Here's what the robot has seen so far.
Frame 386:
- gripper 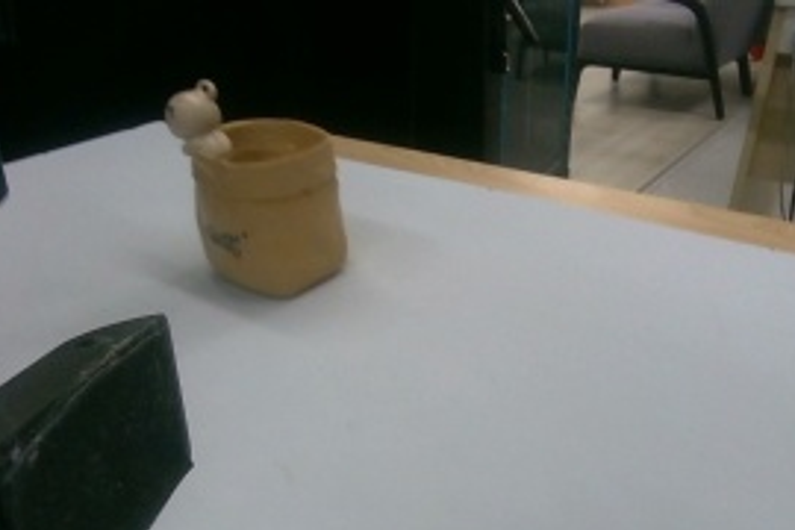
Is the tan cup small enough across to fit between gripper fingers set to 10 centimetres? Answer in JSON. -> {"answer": true}
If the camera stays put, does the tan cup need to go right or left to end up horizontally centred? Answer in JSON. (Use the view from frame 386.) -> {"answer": "right"}
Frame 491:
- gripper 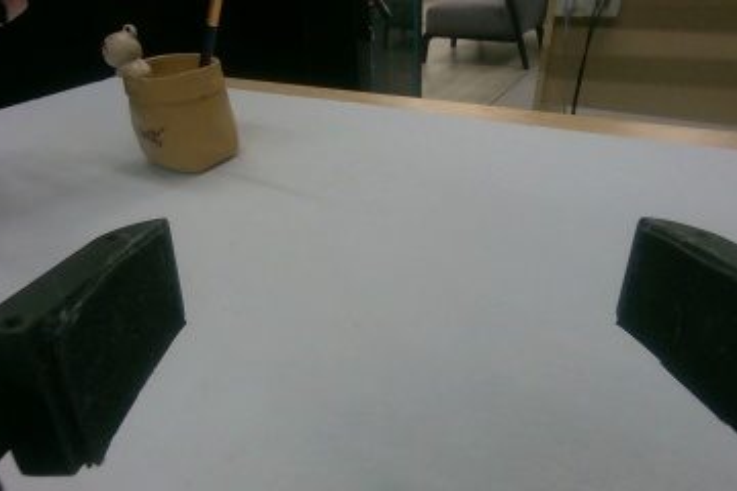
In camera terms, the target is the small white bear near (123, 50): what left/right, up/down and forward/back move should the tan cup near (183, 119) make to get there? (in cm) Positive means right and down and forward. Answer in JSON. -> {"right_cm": -4, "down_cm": -5, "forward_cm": -1}
